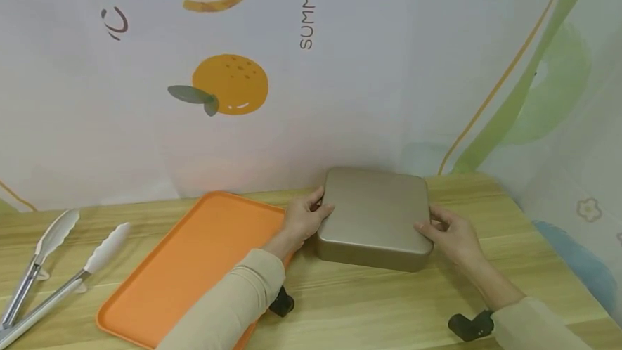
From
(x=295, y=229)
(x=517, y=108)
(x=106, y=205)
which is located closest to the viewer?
(x=295, y=229)

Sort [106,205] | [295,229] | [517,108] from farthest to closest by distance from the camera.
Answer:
[106,205] > [517,108] > [295,229]

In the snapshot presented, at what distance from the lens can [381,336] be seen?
451 millimetres

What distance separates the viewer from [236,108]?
0.47 metres

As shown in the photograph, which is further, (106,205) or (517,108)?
(106,205)

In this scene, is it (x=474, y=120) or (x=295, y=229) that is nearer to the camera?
(x=295, y=229)

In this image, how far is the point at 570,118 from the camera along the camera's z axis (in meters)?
0.53

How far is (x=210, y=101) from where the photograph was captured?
1.489 feet

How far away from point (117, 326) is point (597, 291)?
71.0cm

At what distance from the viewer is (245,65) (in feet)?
1.40

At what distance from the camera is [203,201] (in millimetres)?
629

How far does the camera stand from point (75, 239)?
0.57 m

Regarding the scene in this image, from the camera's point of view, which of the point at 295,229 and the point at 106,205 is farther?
the point at 106,205

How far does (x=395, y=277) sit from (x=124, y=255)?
0.44 meters

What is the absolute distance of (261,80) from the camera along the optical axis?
44.7cm

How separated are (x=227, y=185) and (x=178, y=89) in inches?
9.68

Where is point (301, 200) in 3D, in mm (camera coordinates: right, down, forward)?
(-14, 44, 514)

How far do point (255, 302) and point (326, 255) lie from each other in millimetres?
204

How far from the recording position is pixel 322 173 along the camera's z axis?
24.70 inches

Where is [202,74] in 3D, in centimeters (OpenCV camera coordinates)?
(-13.6, -13.9, 42.4)

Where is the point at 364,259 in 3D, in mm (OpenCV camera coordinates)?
(89, 156, 541)

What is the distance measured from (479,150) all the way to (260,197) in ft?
1.48

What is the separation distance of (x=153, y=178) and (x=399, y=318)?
47.8 cm
